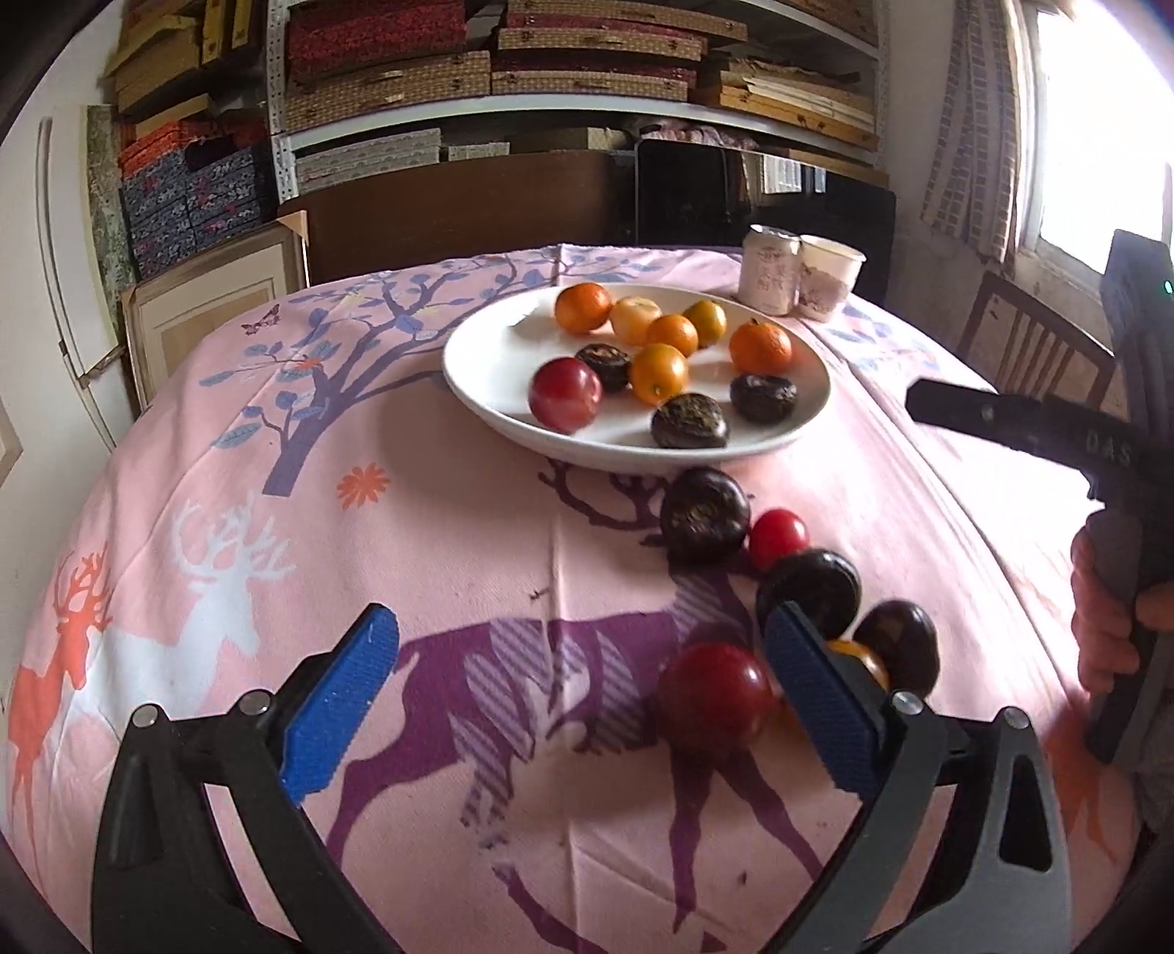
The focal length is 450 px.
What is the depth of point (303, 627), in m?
0.164
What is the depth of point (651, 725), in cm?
14.1
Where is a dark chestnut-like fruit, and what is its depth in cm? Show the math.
Location: (706, 508)
Edge pixels: (705, 467), (705, 562)
Span in the image = 562 - 467 = 95 px
True span ≈ 4.1 cm
Distance from the camera = focal length · true span / span in the image = 450 · 4.1 / 95 = 19.4 cm
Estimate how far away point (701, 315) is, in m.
0.321
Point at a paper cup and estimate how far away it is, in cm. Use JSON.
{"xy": [829, 266], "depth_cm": 37.7}
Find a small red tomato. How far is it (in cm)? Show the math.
Location: (564, 389)
Edge pixels: (531, 383), (599, 405)
Span in the image = √((599 - 531)² + (405 - 383)²) = 71 px
True span ≈ 3.7 cm
Distance from the camera = focal length · true span / span in the image = 450 · 3.7 / 71 = 23.5 cm
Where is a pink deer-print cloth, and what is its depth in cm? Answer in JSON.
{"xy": [307, 475], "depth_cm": 23.5}
